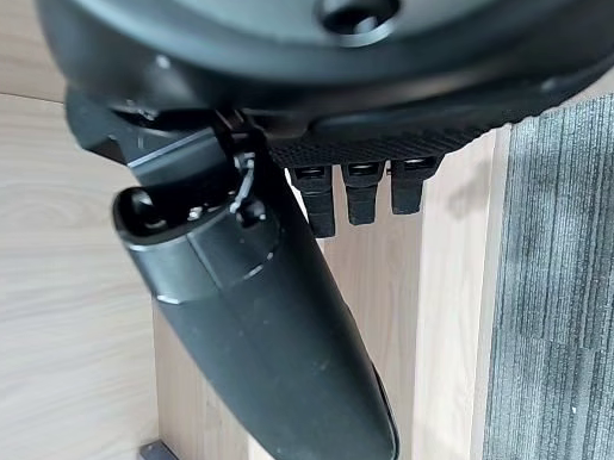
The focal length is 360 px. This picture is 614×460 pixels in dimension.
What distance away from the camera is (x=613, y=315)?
0.527 metres

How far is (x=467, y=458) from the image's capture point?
0.610m

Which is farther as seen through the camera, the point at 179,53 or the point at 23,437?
the point at 23,437

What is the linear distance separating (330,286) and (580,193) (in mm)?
643

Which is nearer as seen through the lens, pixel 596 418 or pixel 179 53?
pixel 179 53

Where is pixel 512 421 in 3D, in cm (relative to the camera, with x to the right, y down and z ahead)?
(36.6, 34.2, 62.3)

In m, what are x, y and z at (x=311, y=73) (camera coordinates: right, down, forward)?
(0.001, -0.020, 0.048)

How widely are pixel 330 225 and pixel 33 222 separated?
16.93 inches

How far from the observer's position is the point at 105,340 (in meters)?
0.494

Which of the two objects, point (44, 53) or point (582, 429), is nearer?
point (44, 53)

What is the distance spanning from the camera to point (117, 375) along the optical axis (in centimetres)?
50.9

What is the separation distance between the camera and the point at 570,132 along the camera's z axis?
0.568 m

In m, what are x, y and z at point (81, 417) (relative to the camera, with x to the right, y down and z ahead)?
(-0.307, 0.256, 0.478)

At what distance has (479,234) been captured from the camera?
1.932ft

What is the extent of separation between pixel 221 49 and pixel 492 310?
0.644 metres

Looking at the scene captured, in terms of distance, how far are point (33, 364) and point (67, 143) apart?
10.78 inches

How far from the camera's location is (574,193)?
563mm

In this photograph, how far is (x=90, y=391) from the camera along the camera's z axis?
0.484 m

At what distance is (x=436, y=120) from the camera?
0.195 ft

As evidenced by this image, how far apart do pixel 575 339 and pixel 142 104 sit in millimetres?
702

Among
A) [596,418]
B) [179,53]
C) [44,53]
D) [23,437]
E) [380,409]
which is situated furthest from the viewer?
[596,418]

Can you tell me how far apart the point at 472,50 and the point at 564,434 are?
75.0cm

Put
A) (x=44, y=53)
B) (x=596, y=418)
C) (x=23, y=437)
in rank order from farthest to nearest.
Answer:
(x=596, y=418), (x=23, y=437), (x=44, y=53)
